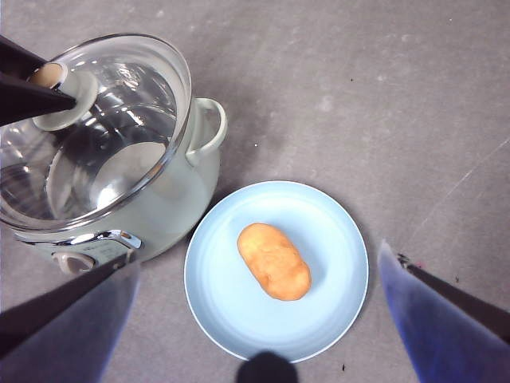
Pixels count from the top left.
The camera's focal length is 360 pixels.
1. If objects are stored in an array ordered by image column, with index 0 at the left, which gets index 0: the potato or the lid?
the lid
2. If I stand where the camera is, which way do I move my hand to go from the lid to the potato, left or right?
right
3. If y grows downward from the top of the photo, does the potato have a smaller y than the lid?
no
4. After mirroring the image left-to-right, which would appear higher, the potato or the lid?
the lid
